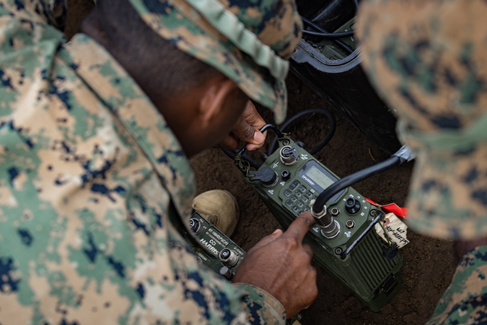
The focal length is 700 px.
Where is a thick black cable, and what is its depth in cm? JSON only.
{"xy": [353, 181], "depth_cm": 86.2}
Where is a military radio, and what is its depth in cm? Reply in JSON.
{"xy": [333, 224], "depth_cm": 94.9}
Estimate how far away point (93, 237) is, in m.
0.718
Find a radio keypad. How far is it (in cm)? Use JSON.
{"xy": [298, 197], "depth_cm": 99.9}
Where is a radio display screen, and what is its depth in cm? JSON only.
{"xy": [318, 178], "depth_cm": 100.4}
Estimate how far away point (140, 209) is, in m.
0.738
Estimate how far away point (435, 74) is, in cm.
61.7
